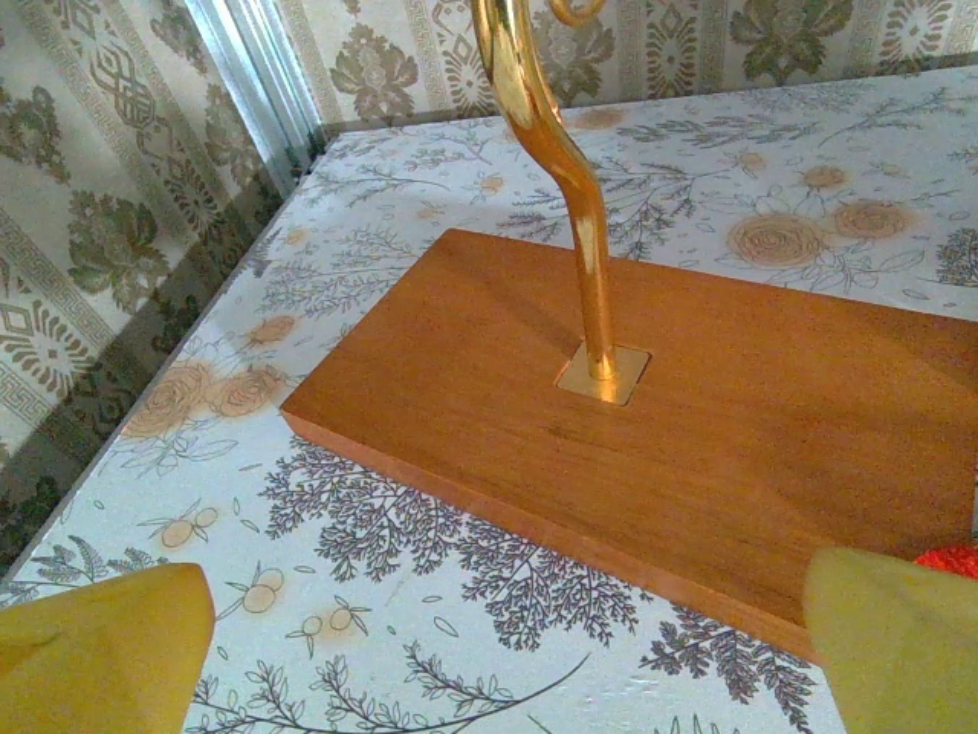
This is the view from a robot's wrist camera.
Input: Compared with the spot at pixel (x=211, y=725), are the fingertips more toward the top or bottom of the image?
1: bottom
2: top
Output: 2
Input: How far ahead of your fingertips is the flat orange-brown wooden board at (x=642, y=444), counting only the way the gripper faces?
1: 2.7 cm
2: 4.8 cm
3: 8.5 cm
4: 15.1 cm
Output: 3
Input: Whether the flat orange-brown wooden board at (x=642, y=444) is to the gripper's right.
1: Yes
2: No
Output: 1
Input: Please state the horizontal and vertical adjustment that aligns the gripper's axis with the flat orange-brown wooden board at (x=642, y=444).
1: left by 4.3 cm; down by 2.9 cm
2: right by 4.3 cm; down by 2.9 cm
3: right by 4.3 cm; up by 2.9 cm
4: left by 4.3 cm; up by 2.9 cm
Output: 2
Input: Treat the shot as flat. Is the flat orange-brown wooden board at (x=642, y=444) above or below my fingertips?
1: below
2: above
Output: 2
